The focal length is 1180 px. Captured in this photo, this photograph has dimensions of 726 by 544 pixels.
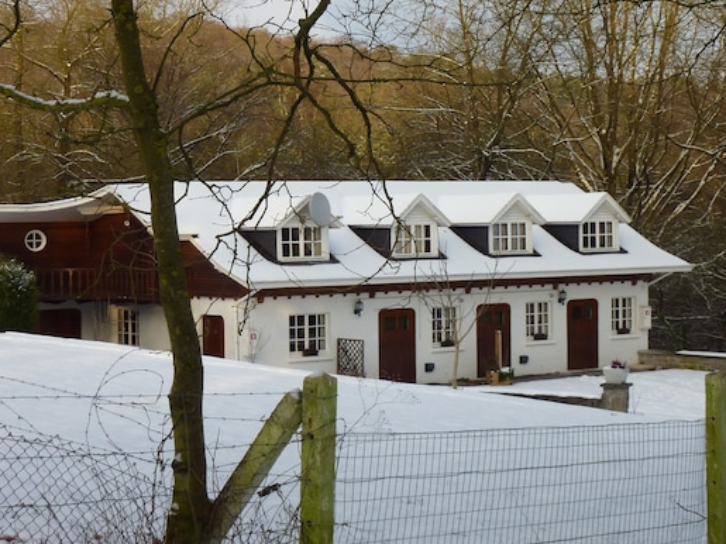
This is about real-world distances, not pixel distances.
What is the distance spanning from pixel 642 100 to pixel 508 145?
6.29 meters

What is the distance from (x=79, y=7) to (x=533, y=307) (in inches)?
697

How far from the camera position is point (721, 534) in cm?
784

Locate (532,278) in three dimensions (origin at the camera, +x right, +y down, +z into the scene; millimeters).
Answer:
(4510, 167, 31857)

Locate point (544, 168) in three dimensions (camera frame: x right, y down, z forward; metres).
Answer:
(6.78, -3.87, 44.49)

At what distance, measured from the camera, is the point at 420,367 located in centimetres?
3021

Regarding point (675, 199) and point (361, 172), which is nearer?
point (361, 172)

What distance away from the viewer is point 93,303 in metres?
33.1

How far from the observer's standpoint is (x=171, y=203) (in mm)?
6259

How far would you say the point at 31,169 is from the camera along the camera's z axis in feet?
133

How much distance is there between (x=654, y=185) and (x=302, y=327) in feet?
54.1

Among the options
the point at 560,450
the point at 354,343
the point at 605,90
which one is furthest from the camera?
the point at 605,90

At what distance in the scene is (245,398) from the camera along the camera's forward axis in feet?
46.7

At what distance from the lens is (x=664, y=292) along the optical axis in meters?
42.6

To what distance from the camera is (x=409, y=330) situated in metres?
30.1

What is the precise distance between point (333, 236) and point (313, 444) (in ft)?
79.9

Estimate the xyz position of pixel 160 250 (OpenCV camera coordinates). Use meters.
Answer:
(-1.09, -0.12, 6.30)

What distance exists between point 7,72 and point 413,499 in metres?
34.9

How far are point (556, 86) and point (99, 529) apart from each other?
35464 millimetres

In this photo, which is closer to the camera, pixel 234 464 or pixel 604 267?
pixel 234 464

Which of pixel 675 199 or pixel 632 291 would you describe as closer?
pixel 632 291

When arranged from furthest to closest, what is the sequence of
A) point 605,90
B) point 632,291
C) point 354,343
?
1. point 605,90
2. point 632,291
3. point 354,343

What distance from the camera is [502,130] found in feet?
139
